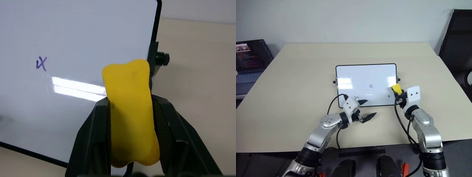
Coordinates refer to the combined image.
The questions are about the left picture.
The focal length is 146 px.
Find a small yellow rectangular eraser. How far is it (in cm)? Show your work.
Position in the image: (130, 110)
Opposite edges: (126, 64), (136, 161)
Size in the image = √((136 − 126)² + (161 − 64)²) = 98 px
True size ≈ 6.2 cm
Depth = focal length × true size / size in the image = 146 × 6.2 / 98 = 9.2 cm
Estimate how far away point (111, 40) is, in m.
0.16
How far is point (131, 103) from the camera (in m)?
0.09
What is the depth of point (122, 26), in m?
0.16
